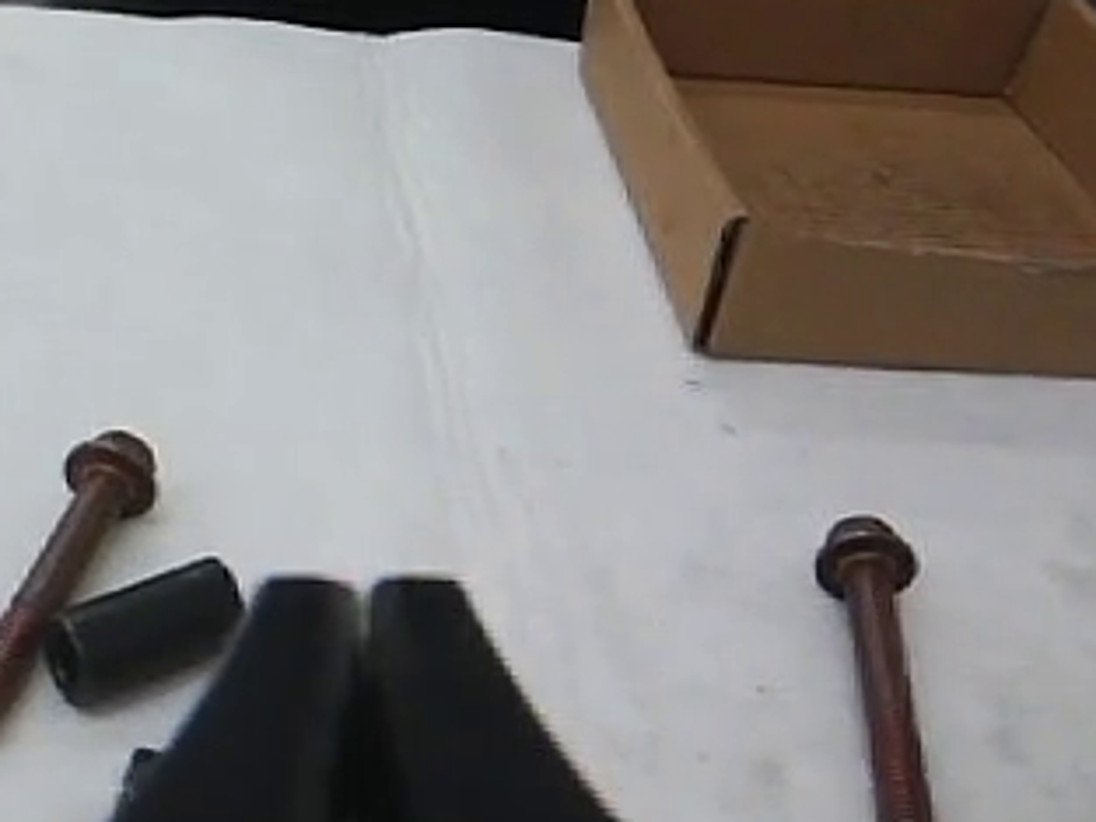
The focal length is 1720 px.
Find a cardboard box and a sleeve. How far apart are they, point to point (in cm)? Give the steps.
Cardboard box: pixel (971, 306), depth ≈ 42.2 cm
Sleeve: pixel (148, 631), depth ≈ 31.6 cm
Difference across the image ≈ 19.6 cm
Depth difference = 42.2 - 31.6 = 10.6 cm
Total distance = √(difference across the image² + depth difference²) = √(19.6² + 10.6²) = 22.3 cm
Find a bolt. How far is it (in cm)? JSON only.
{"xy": [36, 592], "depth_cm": 32.3}
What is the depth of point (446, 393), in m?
0.407
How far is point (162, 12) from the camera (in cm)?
56.7
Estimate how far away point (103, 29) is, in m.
0.548
